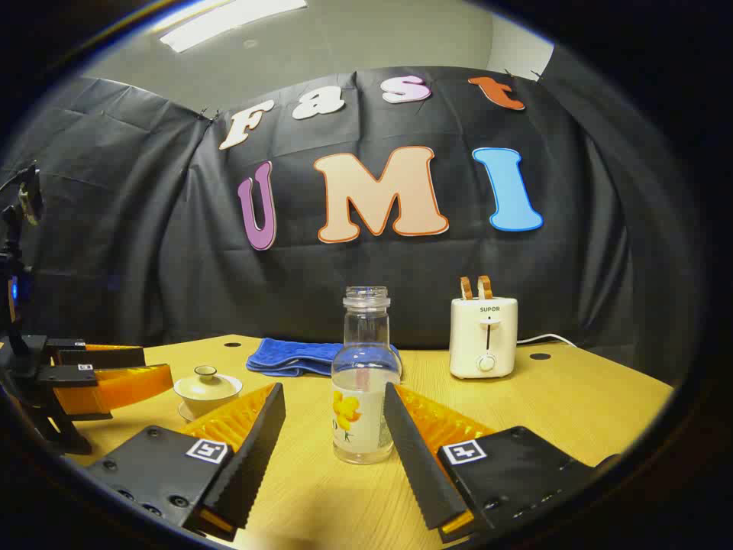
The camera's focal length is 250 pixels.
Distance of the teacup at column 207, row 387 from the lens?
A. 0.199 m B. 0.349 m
A.

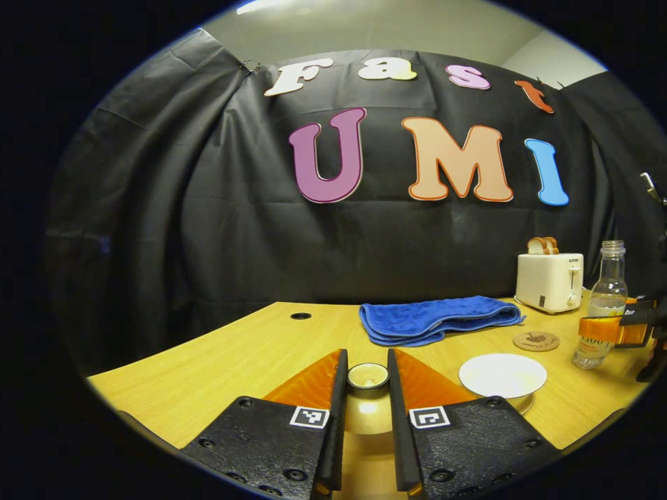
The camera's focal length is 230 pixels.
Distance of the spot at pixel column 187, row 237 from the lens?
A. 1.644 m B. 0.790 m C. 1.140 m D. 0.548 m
D.

